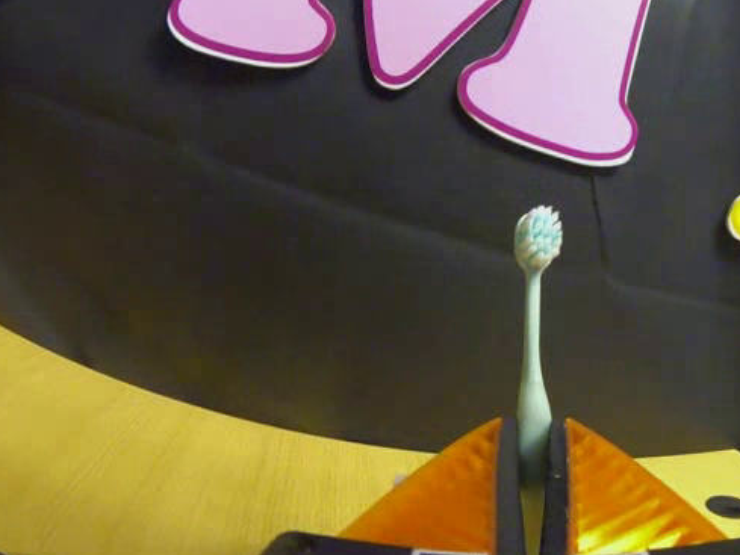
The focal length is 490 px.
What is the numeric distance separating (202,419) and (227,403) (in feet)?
0.126

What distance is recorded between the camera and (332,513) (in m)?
0.335

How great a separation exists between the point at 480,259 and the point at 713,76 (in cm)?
27.5

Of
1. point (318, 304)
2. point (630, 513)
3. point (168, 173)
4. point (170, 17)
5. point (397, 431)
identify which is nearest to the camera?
point (630, 513)

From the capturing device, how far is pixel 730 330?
0.378m

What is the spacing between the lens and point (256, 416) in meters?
0.425

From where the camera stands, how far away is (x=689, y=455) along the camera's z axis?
0.449 metres

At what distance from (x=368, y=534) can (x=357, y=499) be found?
310 mm

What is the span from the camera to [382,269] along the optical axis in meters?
0.361

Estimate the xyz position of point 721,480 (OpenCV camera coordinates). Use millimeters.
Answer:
(356, 282, 395)

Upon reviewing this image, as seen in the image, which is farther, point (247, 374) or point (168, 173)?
point (247, 374)

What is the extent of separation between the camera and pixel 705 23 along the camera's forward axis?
285 mm

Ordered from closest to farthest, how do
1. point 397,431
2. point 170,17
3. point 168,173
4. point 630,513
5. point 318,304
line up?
point 630,513
point 170,17
point 168,173
point 318,304
point 397,431

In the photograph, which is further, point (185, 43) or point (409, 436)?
point (409, 436)

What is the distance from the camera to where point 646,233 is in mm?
347

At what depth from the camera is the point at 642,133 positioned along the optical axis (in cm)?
31.9

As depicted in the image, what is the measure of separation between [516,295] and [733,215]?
21.8cm

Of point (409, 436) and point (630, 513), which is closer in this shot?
point (630, 513)

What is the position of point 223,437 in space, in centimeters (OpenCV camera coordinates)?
(-14.2, 16.2, 40.4)

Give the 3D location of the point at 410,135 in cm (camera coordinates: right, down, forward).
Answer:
(2.5, -11.0, 32.1)

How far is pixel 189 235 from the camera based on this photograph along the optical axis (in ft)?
1.148

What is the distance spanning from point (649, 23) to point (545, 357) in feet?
1.103

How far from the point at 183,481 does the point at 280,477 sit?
8.4 cm
